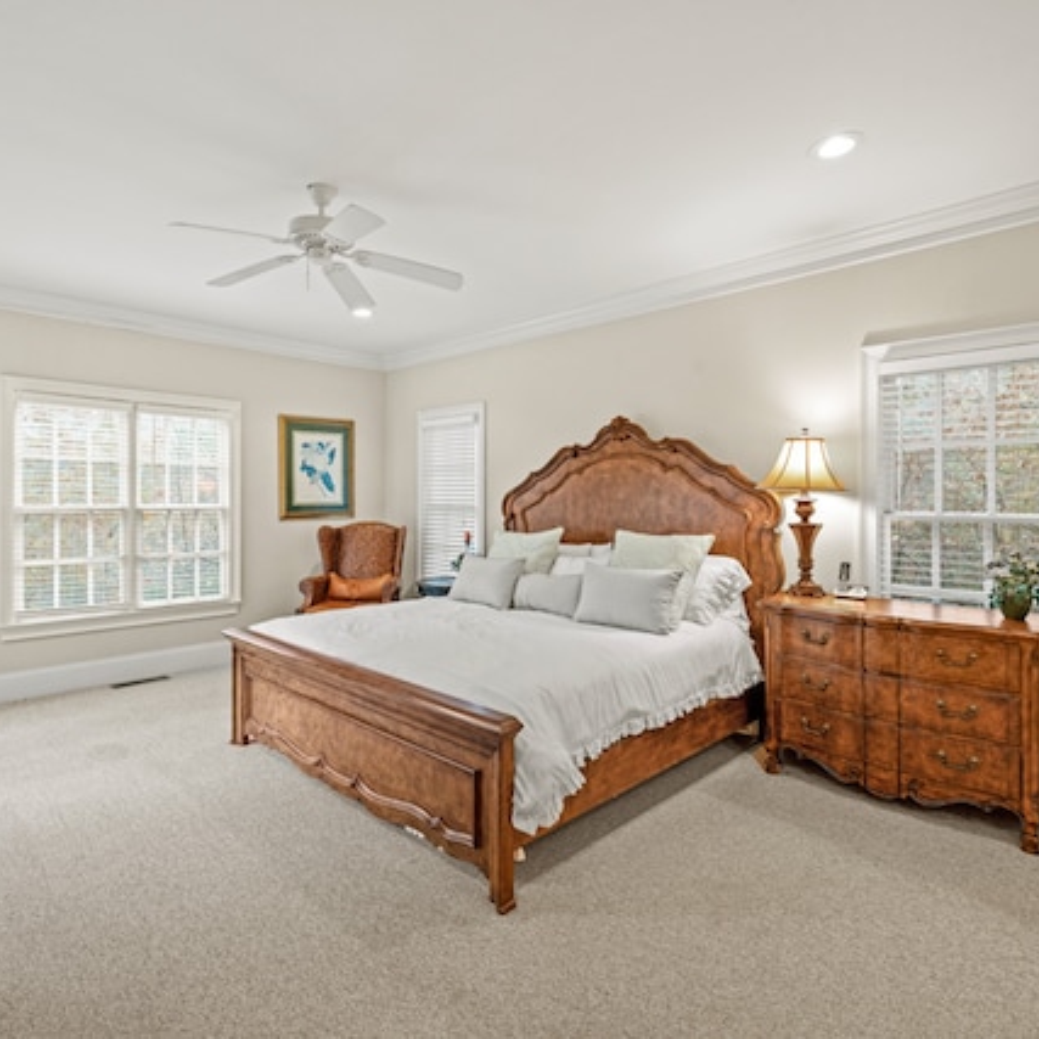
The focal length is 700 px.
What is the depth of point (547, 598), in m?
4.18
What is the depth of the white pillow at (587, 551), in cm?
472.7
